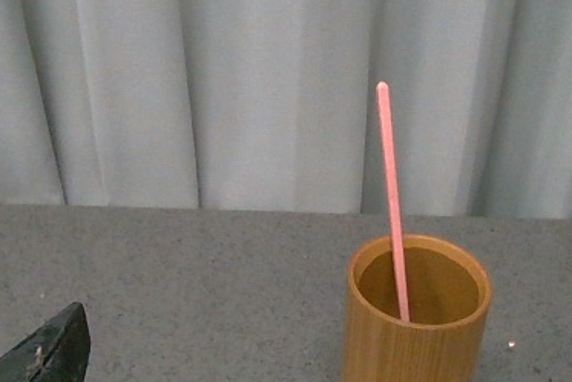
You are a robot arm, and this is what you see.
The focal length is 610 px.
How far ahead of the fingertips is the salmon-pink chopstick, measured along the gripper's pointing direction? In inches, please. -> approx. 8.6 in
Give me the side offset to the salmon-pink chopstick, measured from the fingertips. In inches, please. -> 2.6 in to the right
